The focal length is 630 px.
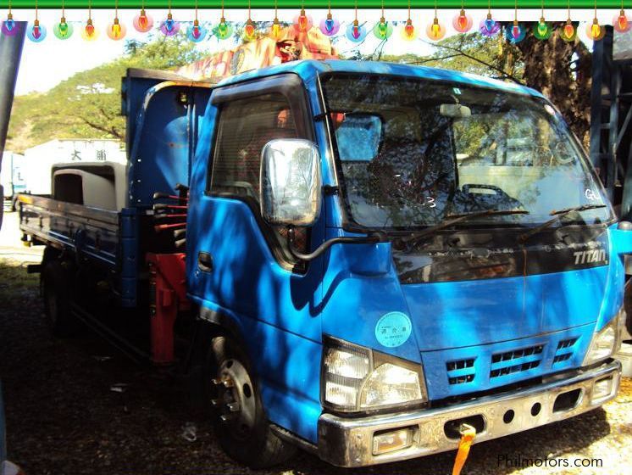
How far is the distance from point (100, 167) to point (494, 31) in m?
3.80

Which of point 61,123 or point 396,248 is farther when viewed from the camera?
point 61,123

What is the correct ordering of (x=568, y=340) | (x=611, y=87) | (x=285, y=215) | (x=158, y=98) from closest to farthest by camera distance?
(x=285, y=215), (x=568, y=340), (x=158, y=98), (x=611, y=87)

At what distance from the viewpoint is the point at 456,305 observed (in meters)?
2.91

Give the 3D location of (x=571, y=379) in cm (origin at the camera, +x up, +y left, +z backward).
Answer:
(-73, -131, -324)

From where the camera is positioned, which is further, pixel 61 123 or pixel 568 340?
pixel 61 123

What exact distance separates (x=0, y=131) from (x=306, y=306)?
2449 millimetres

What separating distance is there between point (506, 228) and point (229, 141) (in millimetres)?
1651

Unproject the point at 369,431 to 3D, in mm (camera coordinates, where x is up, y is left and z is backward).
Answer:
(-810, -225, -2652)

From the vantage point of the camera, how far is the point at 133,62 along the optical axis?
104 feet

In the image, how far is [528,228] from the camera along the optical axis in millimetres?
3188

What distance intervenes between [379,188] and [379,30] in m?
2.45

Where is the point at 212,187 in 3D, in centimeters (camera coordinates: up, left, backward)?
(30, 62, -379)

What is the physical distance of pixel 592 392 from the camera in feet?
11.0

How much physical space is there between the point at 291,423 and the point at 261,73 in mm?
1857

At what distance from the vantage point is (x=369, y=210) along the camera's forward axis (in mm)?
2916

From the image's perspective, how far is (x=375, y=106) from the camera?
3.22 m

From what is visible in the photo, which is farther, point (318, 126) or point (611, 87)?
point (611, 87)

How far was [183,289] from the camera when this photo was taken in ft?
14.2

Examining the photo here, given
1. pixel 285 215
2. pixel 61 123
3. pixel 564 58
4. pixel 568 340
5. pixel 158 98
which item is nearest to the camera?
pixel 285 215

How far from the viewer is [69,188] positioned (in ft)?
22.2

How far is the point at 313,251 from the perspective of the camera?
2.89 metres

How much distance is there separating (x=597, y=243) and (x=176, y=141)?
3.08 meters
